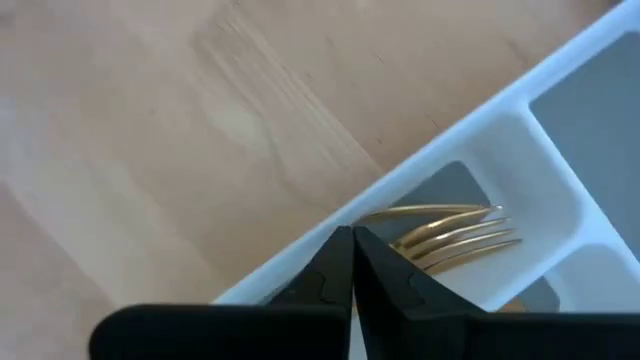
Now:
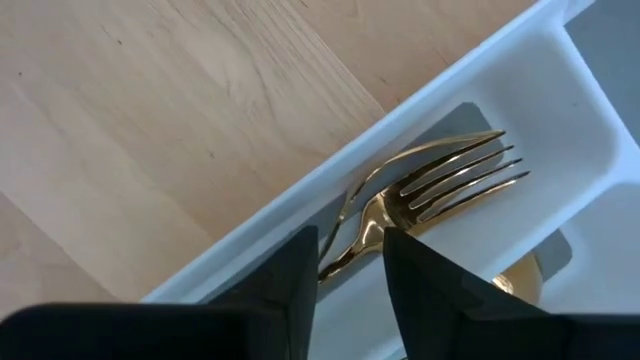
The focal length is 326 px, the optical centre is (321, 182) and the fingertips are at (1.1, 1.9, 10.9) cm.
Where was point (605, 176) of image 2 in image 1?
[574, 238]
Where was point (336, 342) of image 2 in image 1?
out of view
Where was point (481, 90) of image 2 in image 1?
[467, 151]
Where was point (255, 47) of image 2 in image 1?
[268, 113]
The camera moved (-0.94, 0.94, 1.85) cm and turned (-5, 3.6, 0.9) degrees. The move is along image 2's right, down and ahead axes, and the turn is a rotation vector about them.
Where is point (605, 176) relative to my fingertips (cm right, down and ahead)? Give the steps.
In image 1: (574, 238)
Lens distortion: small
With the camera's turn undone = (574, 238) rotated by (5, -3.6, -0.9) degrees = (541, 204)
Parallax in x = 541 − 605 = -64 px
Pixels from centre = 541 − 321 = 220 px
Depth = (focal length × move right − pixels from centre × move ahead) / parallax = (326 × (-0.94) − 220 × 1.85) / (-64) = (-306.44 − 407) / (-64) = -713.44 / (-64) = 11.1 cm
Right of the camera = (x − centre x) × depth / focal length = (605 − 321) × 11.1 / 326 = 9.7 cm
Down from the camera = (y − centre y) × depth / focal length = (176 − 182) × 11.1 / 326 = -0.2 cm
From the fingertips = (right, down, depth) − fingertips = (9.7, -0.2, 11.1) − (1.1, 1.9, 10.9) = (8.6, -2.1, 0.2) cm
Between the fingers? no
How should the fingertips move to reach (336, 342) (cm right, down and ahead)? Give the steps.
In image 1: out of view, so can't triangulate
Depth by eye ≈ 13.7 cm
Right of the camera = (x − centre x) × depth / focal length = (336 − 321) × 13.7 / 326 = 0.6 cm
Down from the camera = (y − centre y) × depth / focal length = (342 − 182) × 13.7 / 326 = 6.7 cm
From the fingertips = (right, down, depth) − fingertips = (0.6, 6.7, 13.7) − (1.1, 1.9, 10.9) = (-0.5, 4.8, 2.8) cm
Between the fingers? no
